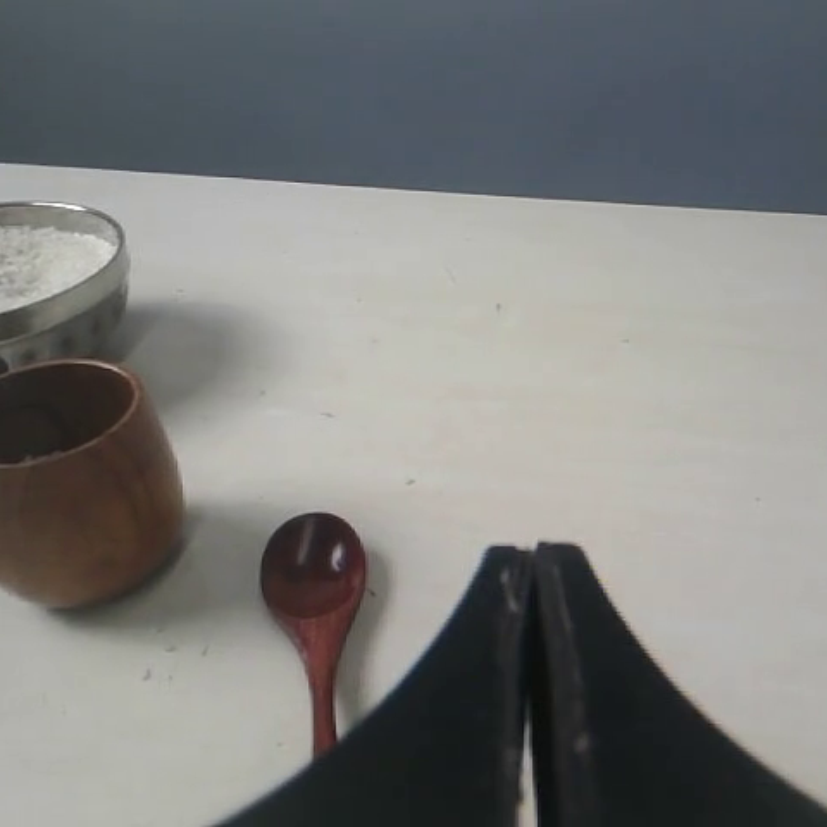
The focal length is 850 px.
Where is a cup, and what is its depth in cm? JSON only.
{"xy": [69, 491], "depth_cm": 29.7}
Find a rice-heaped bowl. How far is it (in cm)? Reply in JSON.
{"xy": [80, 321], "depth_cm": 42.5}
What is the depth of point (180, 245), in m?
0.599
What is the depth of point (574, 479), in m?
0.403
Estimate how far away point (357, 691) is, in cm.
30.6
